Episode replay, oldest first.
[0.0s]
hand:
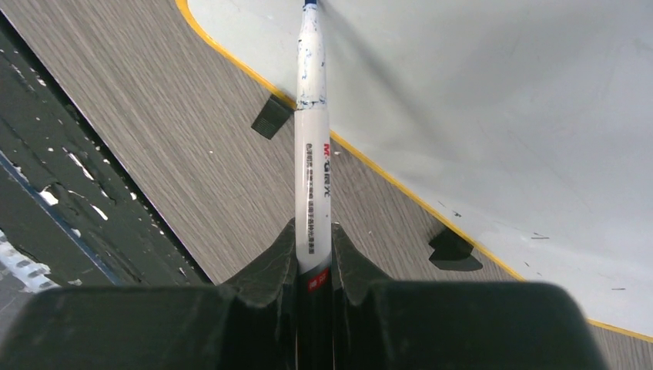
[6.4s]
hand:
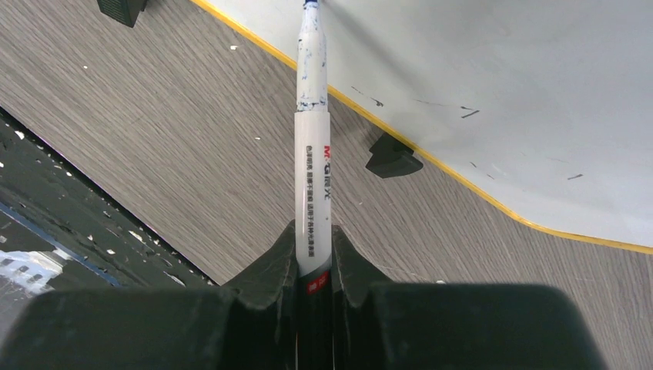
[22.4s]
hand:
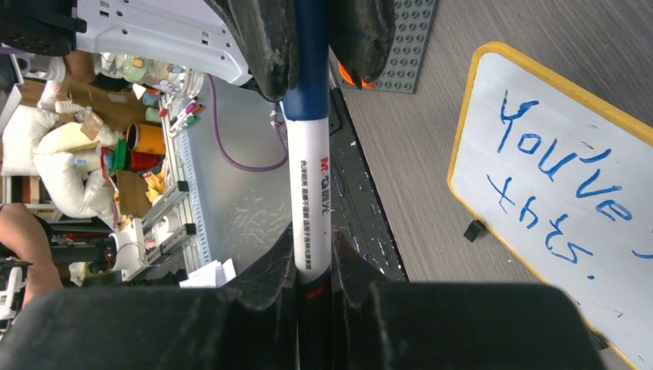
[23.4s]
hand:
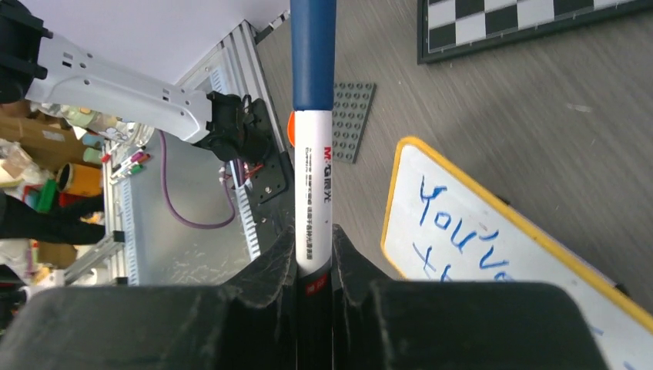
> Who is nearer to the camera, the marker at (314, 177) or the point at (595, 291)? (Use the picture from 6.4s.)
The marker at (314, 177).
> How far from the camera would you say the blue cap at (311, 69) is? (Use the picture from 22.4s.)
About 7.7 cm.
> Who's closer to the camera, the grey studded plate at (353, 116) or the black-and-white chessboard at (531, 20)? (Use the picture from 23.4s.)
The black-and-white chessboard.
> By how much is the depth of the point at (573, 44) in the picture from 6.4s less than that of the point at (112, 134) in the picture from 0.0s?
13.4 cm.
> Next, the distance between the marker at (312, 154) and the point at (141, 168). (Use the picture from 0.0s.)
About 16.6 cm.
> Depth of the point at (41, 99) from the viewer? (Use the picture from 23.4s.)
About 34.3 cm.
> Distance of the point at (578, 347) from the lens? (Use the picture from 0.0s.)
About 3.1 cm.
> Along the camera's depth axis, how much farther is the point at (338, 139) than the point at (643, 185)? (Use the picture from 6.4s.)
About 8.7 cm.
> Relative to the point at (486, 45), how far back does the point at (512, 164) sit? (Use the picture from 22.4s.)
About 4.8 cm.
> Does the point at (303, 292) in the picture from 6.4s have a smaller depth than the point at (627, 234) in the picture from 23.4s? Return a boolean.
True
